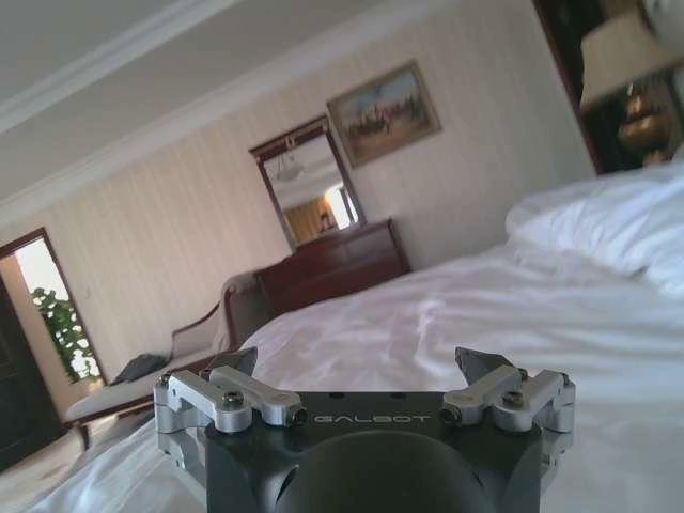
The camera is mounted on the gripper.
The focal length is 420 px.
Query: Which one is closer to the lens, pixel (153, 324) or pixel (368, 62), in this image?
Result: Pixel (368, 62).
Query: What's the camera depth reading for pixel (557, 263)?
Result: 0.87 m.
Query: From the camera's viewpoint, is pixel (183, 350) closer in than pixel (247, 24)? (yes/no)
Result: No.
